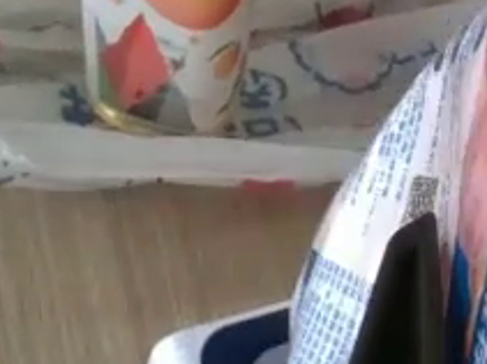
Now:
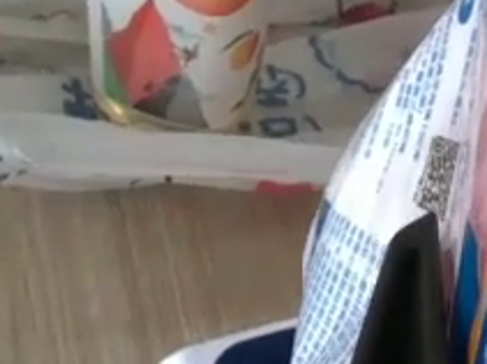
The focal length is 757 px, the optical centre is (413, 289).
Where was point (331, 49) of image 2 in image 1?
[310, 53]
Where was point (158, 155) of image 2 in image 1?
[150, 158]
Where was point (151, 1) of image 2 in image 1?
[141, 17]
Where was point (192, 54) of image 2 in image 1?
[180, 64]
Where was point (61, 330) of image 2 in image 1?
[64, 318]
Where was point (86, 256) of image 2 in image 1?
[86, 251]
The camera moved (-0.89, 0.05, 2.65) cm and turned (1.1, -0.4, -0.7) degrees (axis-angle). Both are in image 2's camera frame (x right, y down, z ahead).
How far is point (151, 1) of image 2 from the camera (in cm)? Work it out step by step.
Same point in image 1: (141, 17)
Lens distortion: small
With the camera's turn undone = (141, 17) rotated by (-1.1, 0.4, 0.7) degrees = (152, 31)
Disparity in y = 31 - 1 = 30 px
Pixels from centre = 31 - 289 = -258 px
Depth = (focal length * move down - pixels from centre * move ahead) / disparity = (757 * 0.05 - (-258) * 2.65) / 30 = (37.85 - (-683.7)) / 30 = 721.55 / 30 = 24.1 cm
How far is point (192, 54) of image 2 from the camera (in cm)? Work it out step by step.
Same point in image 1: (180, 64)
Lens distortion: small
With the camera's turn undone = (180, 64) rotated by (-1.1, 0.4, 0.7) degrees = (190, 77)
Disparity in y = 77 - 54 = 23 px
Pixels from centre = 77 - 289 = -212 px
Depth = (focal length * move down - pixels from centre * move ahead) / disparity = (757 * 0.05 - (-212) * 2.65) / 23 = (37.85 - (-561.8)) / 23 = 599.65 / 23 = 26.1 cm
